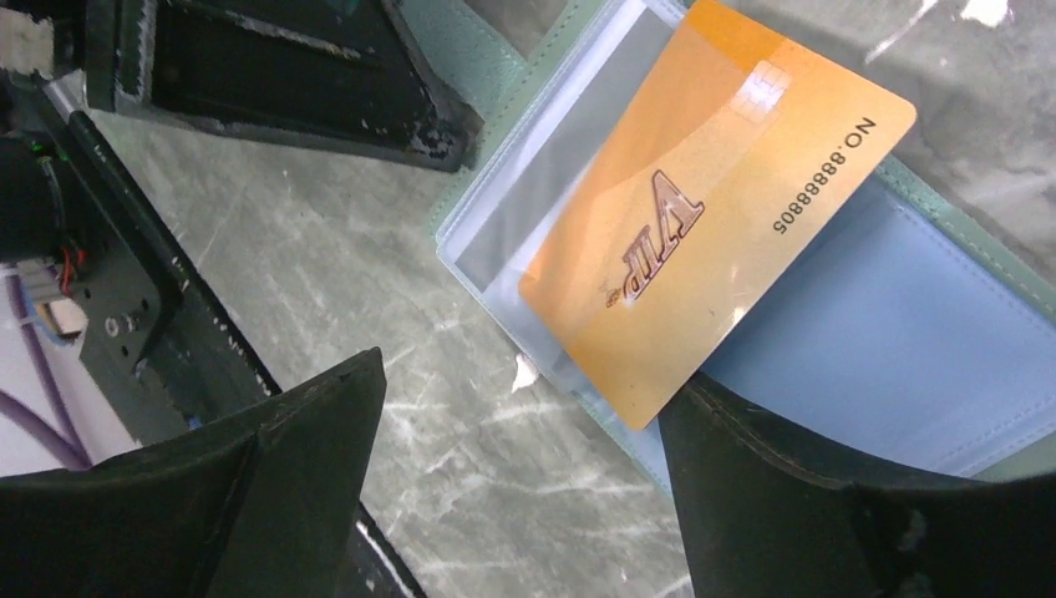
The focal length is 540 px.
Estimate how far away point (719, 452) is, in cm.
9.6
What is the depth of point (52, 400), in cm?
34.6
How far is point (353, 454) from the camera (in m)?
0.125
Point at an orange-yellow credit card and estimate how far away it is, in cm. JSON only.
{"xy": [757, 131], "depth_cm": 10.9}
